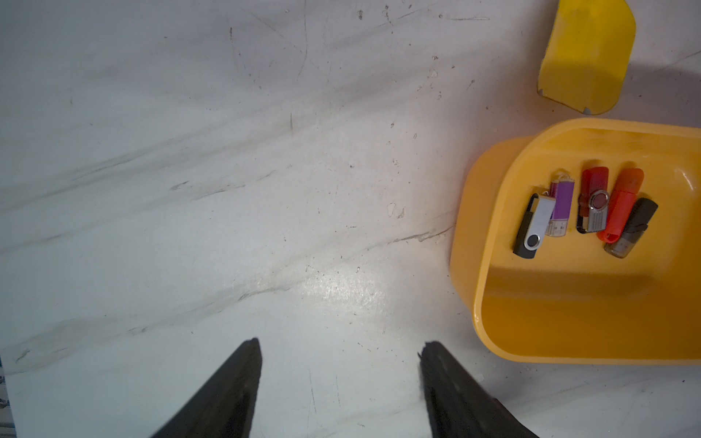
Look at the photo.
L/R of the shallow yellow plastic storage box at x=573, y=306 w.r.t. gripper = right
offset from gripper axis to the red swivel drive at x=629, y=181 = right by 252 mm, then up by 15 mm
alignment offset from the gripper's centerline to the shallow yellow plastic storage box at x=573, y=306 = right by 227 mm, then down by 98 mm
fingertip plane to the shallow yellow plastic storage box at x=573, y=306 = 118 mm
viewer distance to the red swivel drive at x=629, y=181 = 218 mm
